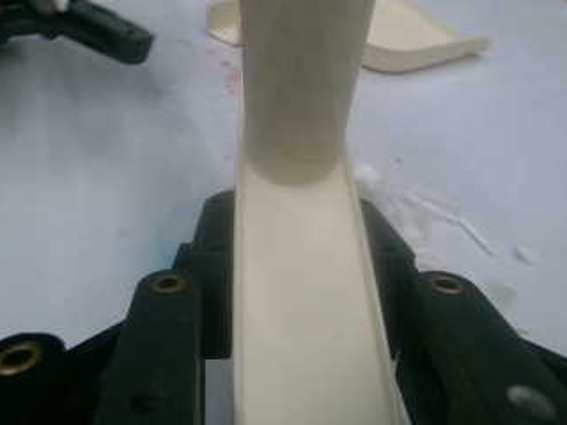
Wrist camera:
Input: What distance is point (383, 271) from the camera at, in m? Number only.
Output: 0.083
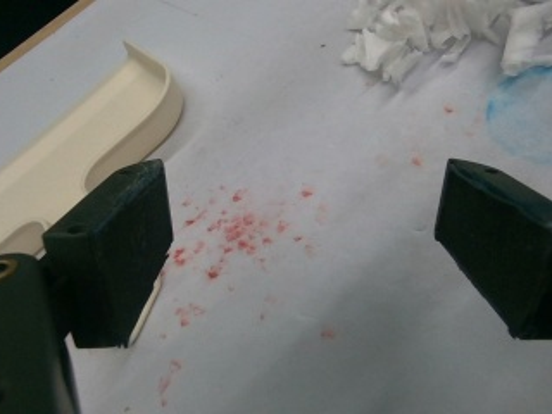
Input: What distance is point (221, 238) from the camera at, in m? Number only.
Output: 0.161
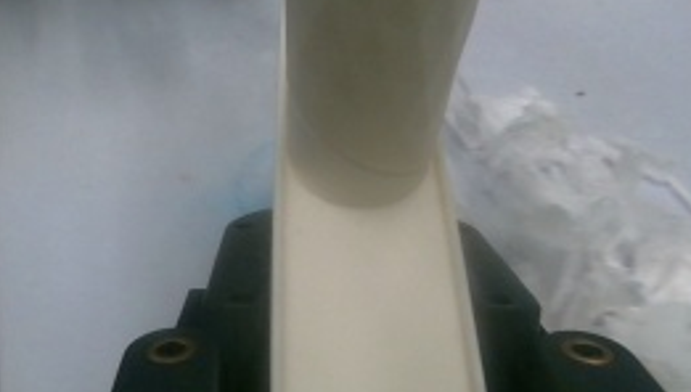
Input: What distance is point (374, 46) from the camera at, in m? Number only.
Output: 0.079
